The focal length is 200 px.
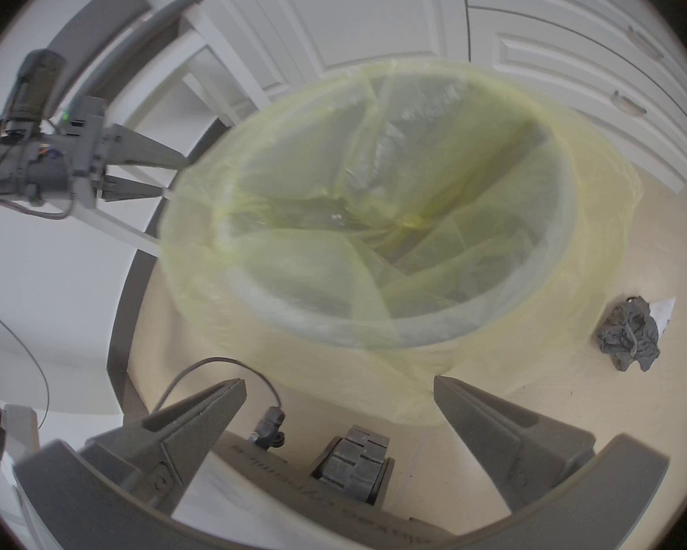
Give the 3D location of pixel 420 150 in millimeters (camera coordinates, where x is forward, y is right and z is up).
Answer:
(160, 69, 110)

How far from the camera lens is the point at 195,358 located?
1.396 feet

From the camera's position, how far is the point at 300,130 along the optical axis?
0.15 meters

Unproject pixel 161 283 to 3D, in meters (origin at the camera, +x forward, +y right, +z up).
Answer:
(0.585, -0.656, -0.029)

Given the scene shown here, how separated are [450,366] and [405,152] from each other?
26.8 centimetres

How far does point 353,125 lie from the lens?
158 millimetres

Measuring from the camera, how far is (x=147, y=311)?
1.904 ft

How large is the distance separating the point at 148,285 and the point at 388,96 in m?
0.98

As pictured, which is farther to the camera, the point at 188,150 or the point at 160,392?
the point at 188,150

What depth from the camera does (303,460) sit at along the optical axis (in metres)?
0.27

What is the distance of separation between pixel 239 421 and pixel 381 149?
511mm

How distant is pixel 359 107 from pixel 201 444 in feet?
0.75

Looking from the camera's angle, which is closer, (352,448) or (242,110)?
(352,448)

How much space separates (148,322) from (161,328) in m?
0.13

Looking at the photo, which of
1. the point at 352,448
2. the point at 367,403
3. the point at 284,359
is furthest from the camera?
the point at 284,359

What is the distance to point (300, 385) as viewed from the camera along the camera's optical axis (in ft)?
1.03

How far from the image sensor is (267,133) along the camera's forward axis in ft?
0.48

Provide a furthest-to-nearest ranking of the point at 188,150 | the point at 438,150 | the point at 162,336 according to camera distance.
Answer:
the point at 188,150 → the point at 162,336 → the point at 438,150

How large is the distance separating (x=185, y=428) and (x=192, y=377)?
21.62 inches

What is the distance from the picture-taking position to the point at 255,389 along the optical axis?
1.132 ft

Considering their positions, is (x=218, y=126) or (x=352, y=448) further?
(x=218, y=126)

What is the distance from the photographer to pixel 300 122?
15.2 centimetres

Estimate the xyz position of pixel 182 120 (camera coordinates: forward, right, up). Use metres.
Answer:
(0.574, -0.655, 0.640)
